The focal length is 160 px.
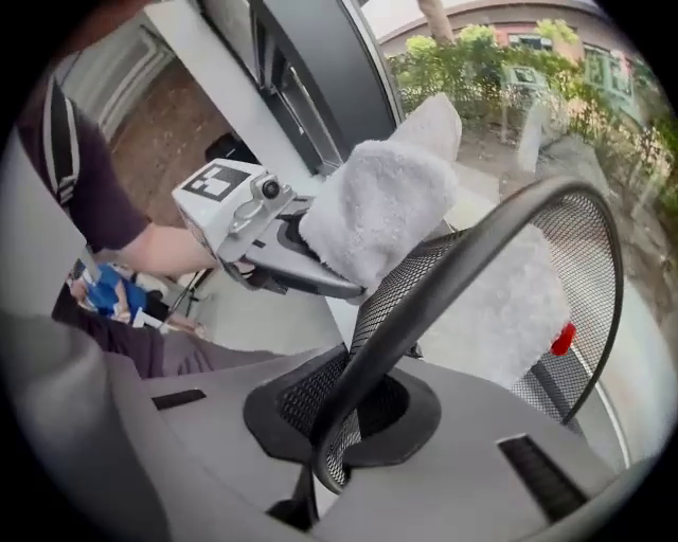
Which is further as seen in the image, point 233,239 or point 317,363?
point 233,239

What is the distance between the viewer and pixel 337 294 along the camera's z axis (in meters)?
0.114

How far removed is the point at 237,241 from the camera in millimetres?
120

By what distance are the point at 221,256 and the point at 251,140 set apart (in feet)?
3.553

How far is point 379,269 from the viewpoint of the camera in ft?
0.310

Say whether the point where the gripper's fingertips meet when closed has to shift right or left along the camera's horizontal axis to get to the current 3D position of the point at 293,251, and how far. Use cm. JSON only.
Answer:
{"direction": "left", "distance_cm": 3.1}

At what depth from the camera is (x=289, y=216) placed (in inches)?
5.76

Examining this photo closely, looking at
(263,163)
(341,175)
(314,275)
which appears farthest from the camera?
(263,163)

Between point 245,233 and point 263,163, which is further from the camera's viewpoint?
point 263,163

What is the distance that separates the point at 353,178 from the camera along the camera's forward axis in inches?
2.98

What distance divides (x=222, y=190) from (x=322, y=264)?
0.362ft

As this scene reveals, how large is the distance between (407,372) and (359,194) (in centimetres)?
9.4

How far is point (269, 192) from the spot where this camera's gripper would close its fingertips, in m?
0.142

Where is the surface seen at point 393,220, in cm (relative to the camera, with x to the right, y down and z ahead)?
(2.6, -2.4, 7.6)

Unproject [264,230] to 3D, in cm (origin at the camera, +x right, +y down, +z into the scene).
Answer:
(-6.9, -3.4, 13.1)

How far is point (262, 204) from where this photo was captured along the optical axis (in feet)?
0.430

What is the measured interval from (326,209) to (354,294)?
0.059 metres

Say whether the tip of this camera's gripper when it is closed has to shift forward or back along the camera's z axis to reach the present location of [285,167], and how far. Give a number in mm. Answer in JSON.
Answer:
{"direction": "forward", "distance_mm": 816}

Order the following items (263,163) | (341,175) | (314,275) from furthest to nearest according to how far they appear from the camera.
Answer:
(263,163) > (314,275) > (341,175)

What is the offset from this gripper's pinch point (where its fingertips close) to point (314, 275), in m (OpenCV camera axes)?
(-0.013, -0.048, 0.002)

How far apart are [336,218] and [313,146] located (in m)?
1.109

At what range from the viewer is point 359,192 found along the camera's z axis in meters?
0.076

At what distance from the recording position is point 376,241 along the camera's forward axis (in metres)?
0.083

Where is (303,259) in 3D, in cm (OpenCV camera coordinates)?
(-2.9, -0.7, 11.6)

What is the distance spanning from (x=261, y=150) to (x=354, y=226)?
1.131m

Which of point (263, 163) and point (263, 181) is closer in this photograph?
point (263, 181)

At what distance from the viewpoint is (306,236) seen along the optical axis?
103 millimetres
